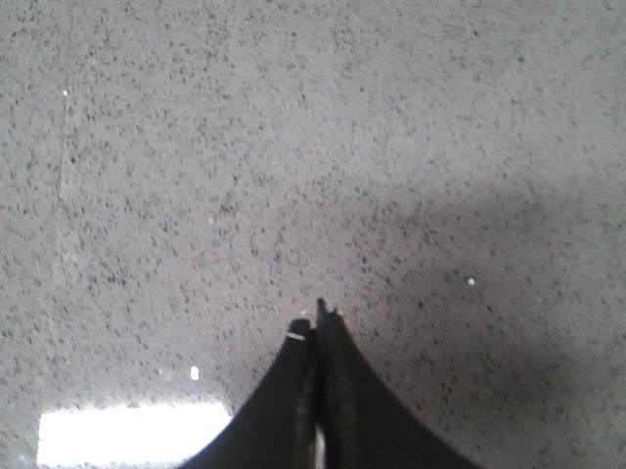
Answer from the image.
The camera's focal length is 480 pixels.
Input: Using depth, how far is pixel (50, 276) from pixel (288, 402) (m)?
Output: 0.195 metres
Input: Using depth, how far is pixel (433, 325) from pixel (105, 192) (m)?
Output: 0.171 metres
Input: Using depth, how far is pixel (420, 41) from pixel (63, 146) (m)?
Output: 0.193 metres
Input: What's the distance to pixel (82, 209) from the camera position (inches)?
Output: 9.4 inches
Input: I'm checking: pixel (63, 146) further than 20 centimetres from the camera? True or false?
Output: true
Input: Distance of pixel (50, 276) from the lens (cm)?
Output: 23.1 centimetres
